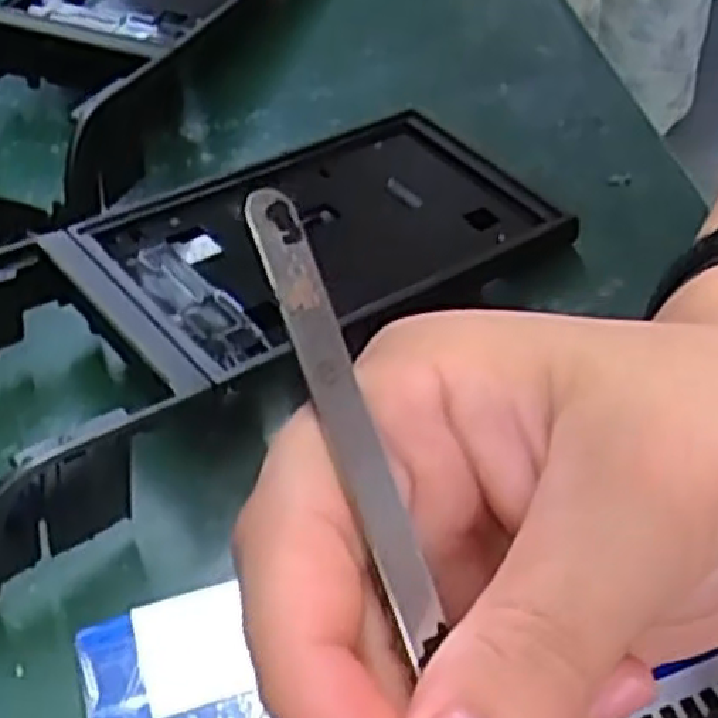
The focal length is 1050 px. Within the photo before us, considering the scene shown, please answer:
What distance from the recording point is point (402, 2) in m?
0.46

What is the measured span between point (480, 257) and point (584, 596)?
19.1 cm

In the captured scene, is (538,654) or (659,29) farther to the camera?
(659,29)

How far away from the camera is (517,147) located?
1.260 feet

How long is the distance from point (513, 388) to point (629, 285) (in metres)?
0.20

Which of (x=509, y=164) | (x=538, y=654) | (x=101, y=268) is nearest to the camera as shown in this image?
(x=538, y=654)

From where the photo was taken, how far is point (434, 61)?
0.43 metres

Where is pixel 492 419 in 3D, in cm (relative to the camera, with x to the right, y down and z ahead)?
(1.9, 0.9, 15.4)

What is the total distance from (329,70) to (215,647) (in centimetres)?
24.8

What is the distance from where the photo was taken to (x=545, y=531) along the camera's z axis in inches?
5.61

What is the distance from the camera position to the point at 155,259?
30.2 centimetres

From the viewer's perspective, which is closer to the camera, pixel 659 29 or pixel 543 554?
pixel 543 554

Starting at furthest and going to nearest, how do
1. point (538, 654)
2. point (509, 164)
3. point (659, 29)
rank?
point (659, 29) > point (509, 164) > point (538, 654)

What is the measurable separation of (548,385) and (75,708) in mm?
152

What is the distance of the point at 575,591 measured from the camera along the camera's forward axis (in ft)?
0.45

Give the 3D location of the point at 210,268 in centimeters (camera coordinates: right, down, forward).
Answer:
(-4.2, -2.6, 30.1)

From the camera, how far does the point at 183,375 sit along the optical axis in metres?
0.26

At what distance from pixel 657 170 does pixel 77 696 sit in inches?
10.32

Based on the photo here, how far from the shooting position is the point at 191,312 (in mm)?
285

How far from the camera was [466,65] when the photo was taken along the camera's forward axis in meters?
0.42

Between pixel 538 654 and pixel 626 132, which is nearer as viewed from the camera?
pixel 538 654

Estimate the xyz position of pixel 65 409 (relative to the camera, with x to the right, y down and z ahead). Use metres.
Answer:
(-0.087, 0.015, 0.310)

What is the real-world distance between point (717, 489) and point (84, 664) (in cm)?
16.2
